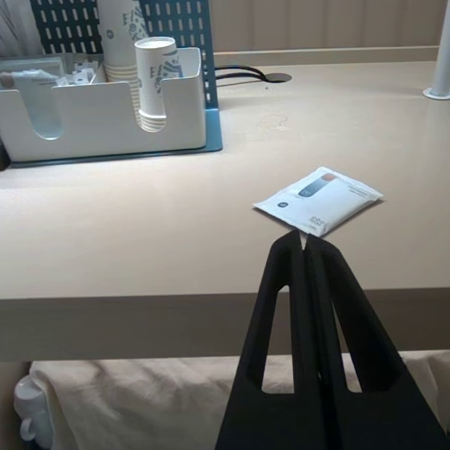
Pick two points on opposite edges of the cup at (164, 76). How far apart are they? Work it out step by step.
True size ≈ 5.6 cm
Edge pixels: (138, 79), (181, 75)
Size in the image = √((181 - 138)² + (79 - 75)²) = 43 px
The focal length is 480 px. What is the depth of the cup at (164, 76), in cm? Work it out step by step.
Distance from the camera = focal length × true size / size in the image = 480 × 5.6 / 43 = 62.5 cm
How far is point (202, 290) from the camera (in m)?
0.46
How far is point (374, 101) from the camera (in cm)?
81.0
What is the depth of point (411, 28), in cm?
95.3
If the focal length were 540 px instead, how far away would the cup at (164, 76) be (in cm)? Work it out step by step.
Distance from the camera = focal length × true size / size in the image = 540 × 5.6 / 43 = 70.3 cm
